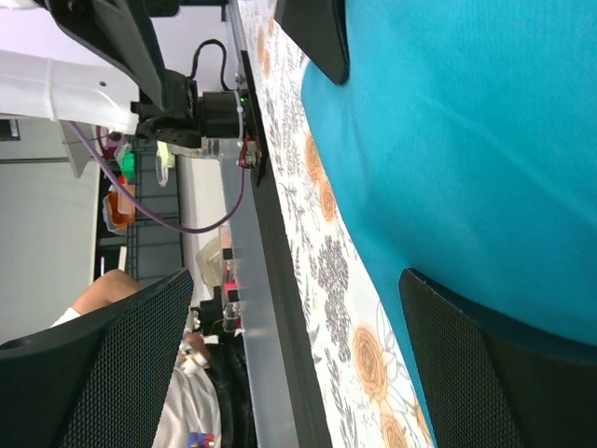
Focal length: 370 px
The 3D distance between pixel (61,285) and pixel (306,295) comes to 2693 mm.
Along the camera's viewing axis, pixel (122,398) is 89 mm out.
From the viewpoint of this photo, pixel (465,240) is 113 mm away.
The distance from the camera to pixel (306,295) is 319 mm.
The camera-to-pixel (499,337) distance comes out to 78 mm.
